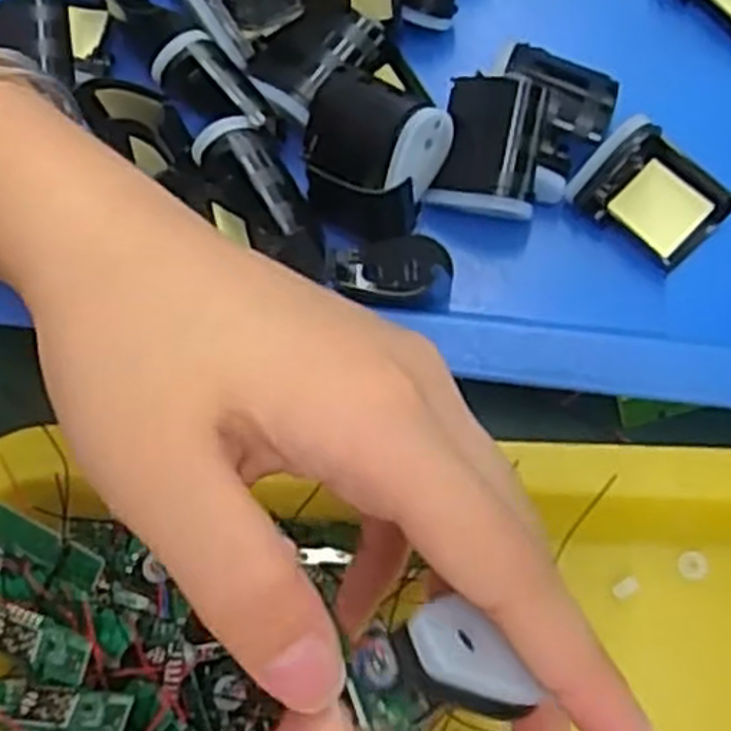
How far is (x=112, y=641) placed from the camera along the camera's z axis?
25.6 cm

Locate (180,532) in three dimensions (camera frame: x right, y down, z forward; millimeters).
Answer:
(-31, 27, 157)

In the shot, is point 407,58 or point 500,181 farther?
point 407,58

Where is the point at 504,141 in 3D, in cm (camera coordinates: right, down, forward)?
(4.3, -6.9, 27.5)

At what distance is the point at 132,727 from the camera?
0.239 meters

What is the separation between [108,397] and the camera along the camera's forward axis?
0.534 ft

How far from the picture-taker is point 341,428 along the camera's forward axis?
16.2 cm

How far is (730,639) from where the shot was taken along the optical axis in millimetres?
267

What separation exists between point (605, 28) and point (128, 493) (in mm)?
247

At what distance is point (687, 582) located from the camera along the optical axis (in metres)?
0.269

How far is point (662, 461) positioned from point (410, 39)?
163 millimetres

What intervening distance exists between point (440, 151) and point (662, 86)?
0.296 ft

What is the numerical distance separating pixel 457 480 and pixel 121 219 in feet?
0.286

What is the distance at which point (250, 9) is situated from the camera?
31.3 cm

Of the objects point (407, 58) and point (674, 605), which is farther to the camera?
point (407, 58)

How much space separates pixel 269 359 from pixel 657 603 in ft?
0.517

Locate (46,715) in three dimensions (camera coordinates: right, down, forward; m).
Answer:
(-0.079, 0.086, 0.238)

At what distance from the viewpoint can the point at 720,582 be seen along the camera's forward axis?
10.57 inches

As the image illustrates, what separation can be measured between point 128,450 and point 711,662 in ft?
0.613

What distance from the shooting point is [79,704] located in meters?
0.240
